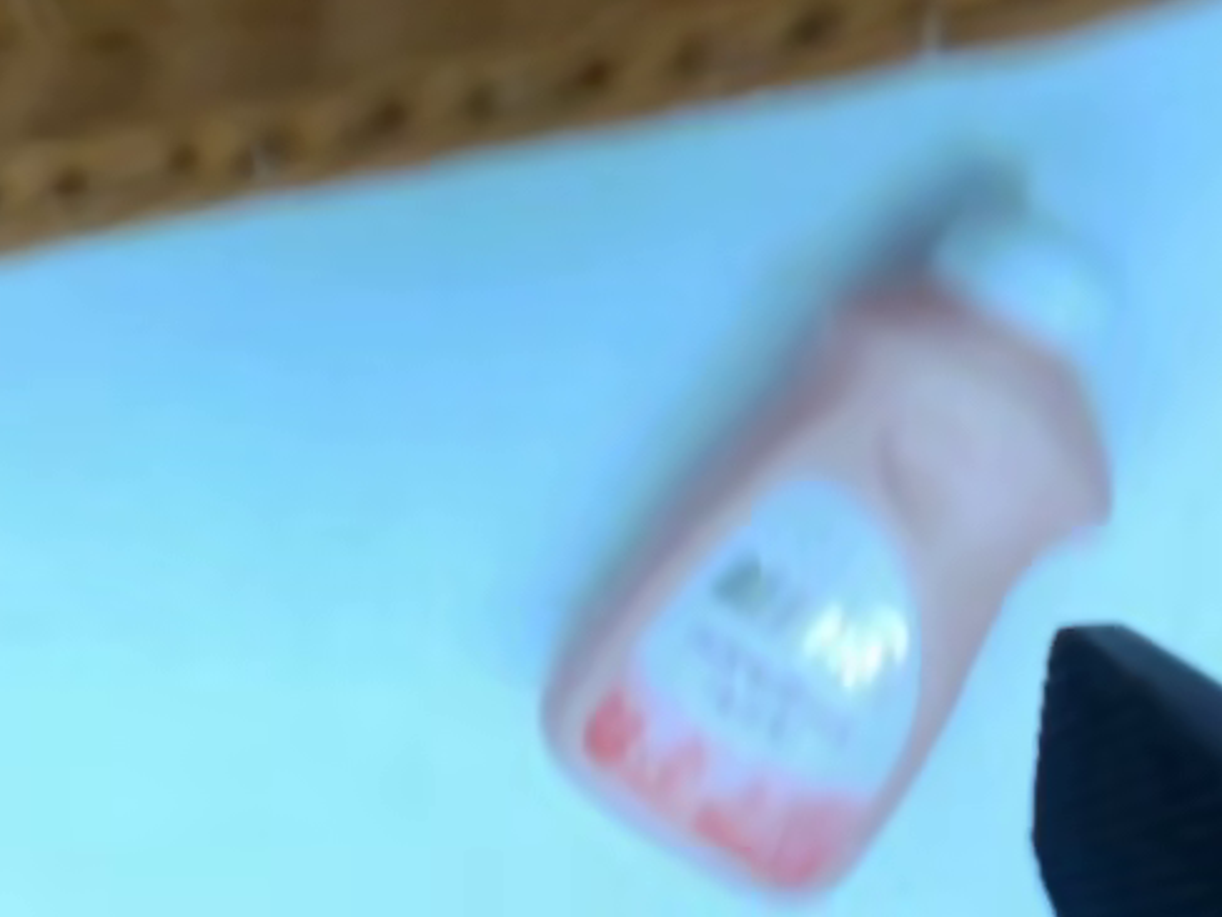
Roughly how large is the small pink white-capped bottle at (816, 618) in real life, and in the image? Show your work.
Physical span ≈ 10.5 cm
Edges: (657, 837), (1080, 256)
Apparent span = √((1080 - 657)² + (837 - 256)²) = 719 px
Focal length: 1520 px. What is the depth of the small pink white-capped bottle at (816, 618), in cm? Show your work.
Distance = focal length × physical span / apparent span = 1520 × 10.5 / 719 = 22.2 cm
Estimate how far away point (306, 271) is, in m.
0.27
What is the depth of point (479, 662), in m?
0.27
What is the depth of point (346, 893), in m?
0.28
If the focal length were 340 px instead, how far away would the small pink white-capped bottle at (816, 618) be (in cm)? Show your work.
Distance = focal length × physical span / apparent span = 340 × 10.5 / 719 = 5.0 cm
